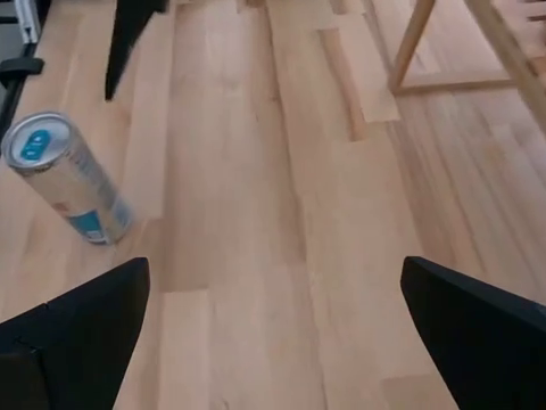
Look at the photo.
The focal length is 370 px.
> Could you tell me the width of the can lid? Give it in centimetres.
The real-world width of the can lid is close to 4.9 centimeters.
